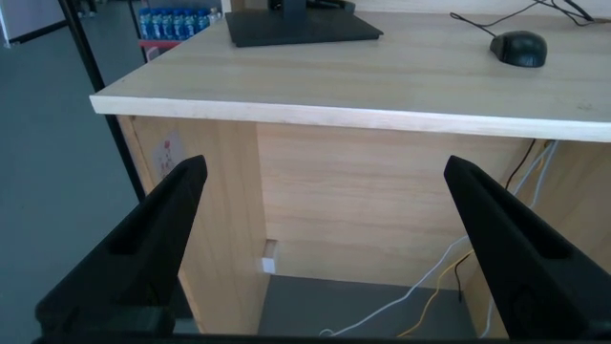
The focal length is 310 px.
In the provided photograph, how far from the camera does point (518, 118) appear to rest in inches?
10.64

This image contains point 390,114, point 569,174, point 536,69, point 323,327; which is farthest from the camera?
point 323,327

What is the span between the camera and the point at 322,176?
2.891 ft

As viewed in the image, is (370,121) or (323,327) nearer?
(370,121)

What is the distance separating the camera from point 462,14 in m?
0.61

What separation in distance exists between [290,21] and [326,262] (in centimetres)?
83.4

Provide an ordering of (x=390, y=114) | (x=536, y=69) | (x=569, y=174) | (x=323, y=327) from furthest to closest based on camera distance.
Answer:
(x=323, y=327) → (x=569, y=174) → (x=536, y=69) → (x=390, y=114)

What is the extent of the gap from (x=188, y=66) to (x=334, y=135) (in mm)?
486

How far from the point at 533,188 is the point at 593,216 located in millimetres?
164

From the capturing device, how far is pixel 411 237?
99.2 cm

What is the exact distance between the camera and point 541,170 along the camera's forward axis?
2.426 ft

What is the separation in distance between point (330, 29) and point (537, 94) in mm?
292

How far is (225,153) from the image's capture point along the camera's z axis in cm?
60.6

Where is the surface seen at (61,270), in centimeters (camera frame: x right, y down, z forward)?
(-96.0, 37.3, 124.8)

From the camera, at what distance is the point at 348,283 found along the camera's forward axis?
3.700ft

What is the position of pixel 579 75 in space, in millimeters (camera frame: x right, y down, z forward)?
(318, -116, 350)

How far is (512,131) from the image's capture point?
0.28 m

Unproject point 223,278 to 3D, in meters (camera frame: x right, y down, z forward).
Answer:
(-0.162, 0.211, 0.654)

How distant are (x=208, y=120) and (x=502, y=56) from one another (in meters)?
0.43

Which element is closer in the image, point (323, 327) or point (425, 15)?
point (425, 15)

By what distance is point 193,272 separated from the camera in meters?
0.51

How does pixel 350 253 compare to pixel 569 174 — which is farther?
pixel 350 253

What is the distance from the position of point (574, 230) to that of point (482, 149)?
0.25 metres
